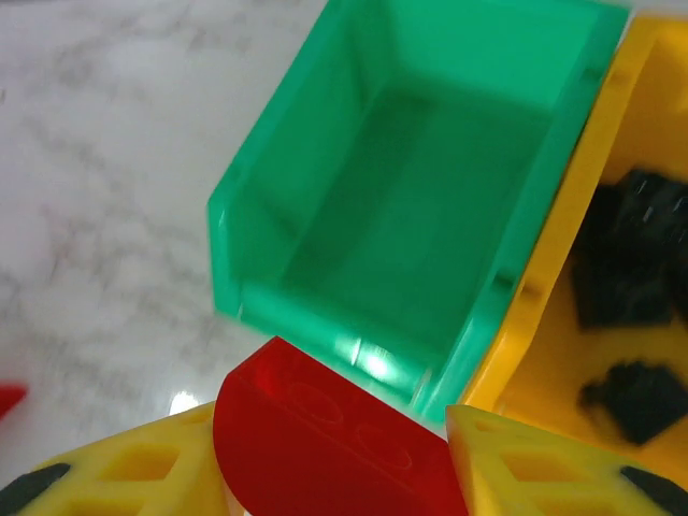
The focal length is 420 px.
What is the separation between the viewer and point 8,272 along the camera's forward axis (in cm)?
27.2

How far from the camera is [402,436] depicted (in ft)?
0.250

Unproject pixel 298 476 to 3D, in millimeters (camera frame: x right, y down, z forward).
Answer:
(-7, 35, 68)

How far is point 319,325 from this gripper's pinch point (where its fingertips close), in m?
0.091

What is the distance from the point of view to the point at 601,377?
19.4cm

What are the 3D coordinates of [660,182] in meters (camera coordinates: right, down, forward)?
(0.131, -0.033, 0.173)

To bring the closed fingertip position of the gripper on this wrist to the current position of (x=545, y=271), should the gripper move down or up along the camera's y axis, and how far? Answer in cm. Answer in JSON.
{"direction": "up", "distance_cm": 3.3}

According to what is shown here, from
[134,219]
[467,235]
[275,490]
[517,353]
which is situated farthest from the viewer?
[134,219]

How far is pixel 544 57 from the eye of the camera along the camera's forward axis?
0.191m

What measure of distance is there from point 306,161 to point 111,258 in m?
0.145

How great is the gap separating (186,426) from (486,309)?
100mm

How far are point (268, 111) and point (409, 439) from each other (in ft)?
0.475

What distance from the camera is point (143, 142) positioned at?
283 mm

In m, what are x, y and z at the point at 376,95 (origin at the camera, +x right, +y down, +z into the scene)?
(0.020, -0.101, 0.255)

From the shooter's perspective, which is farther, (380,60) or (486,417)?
(380,60)

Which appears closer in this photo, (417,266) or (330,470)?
(330,470)

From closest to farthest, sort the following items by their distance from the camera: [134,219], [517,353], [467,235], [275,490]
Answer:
[275,490]
[517,353]
[467,235]
[134,219]

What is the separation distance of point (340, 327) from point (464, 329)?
0.185ft

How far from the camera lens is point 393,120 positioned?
0.252 m

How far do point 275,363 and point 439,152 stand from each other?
19.4 cm

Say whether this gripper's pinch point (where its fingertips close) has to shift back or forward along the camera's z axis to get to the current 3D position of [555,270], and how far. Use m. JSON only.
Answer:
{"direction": "forward", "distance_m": 0.046}

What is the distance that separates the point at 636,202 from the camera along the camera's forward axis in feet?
0.567

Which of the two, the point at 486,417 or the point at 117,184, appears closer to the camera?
the point at 486,417

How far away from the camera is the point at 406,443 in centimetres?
7.5

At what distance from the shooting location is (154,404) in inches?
9.12

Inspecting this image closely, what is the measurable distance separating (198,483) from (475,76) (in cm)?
22.7

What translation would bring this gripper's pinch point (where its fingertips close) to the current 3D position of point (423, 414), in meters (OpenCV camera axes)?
(0.032, 0.027, 0.080)
